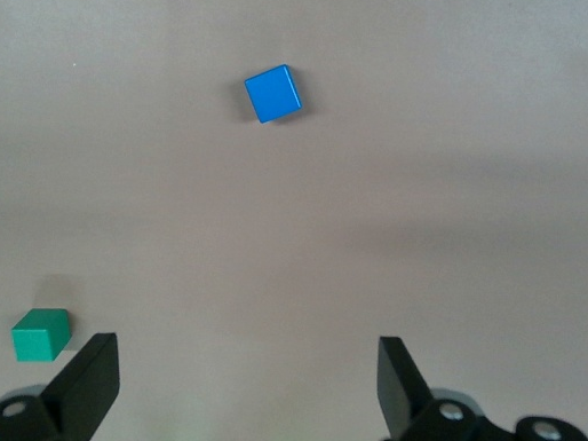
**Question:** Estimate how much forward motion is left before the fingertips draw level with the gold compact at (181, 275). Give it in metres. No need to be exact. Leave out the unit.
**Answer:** not in frame

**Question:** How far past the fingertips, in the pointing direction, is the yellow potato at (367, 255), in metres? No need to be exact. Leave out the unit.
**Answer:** not in frame

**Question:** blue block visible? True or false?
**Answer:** true

